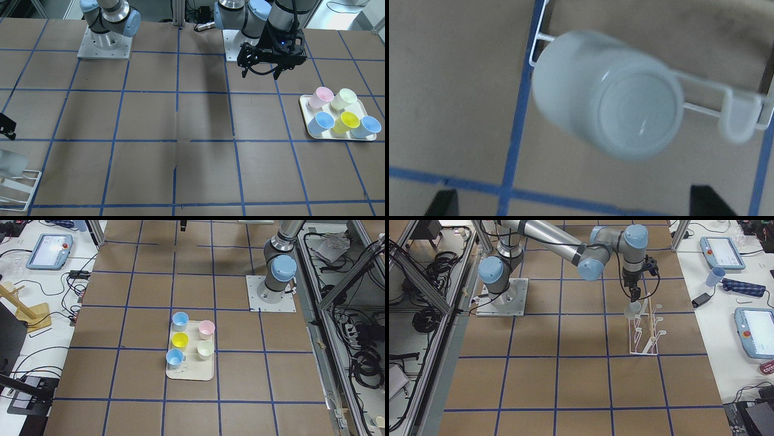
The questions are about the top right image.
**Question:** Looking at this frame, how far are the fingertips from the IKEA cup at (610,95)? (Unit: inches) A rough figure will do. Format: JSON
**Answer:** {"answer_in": 2}

